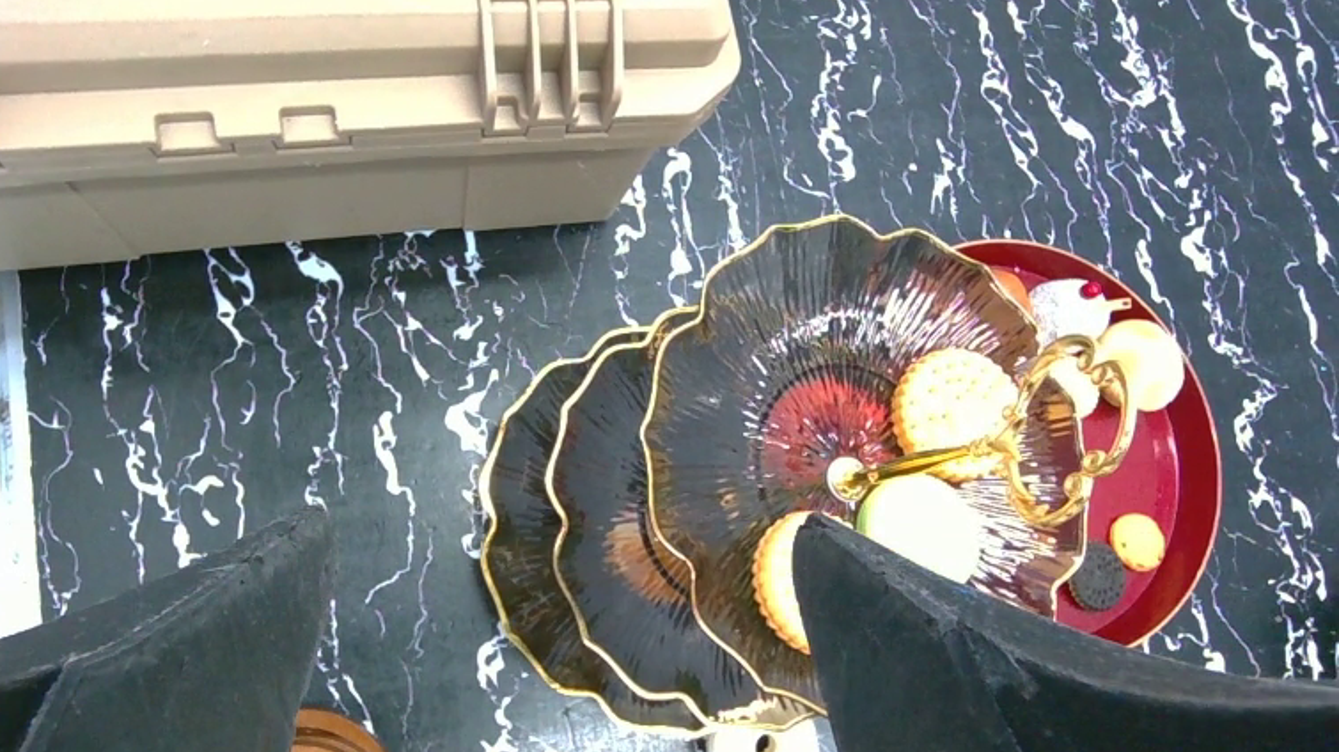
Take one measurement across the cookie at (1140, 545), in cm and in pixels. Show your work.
Physical size ≈ 4.4 cm
Edges: (1121, 516), (1155, 568)
Apparent size = √((1155 - 1121)² + (568 - 516)²) = 62 px
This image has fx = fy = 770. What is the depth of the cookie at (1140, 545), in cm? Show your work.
Depth = focal length · physical size / apparent size = 770 · 4.4 / 62 = 54.6 cm
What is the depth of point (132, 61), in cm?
29.0
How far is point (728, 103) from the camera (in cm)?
57.1
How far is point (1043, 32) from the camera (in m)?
0.63
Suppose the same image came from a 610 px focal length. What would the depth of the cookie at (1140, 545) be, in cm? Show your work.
Depth = focal length · physical size / apparent size = 610 · 4.4 / 62 = 43.3 cm
